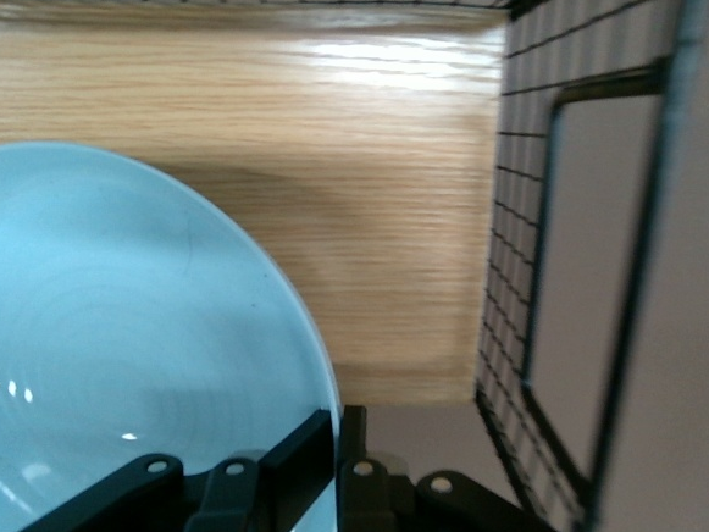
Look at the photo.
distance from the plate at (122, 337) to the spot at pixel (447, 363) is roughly 12.6 cm
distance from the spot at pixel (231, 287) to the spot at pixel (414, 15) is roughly 11.1 cm
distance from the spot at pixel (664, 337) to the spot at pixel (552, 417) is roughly 10.9 cm
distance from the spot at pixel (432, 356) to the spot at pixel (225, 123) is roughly 12.1 cm
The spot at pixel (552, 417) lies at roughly 37.8 cm from the camera.
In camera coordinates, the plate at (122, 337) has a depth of 17.6 cm.
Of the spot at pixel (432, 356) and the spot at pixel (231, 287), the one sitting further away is the spot at pixel (432, 356).
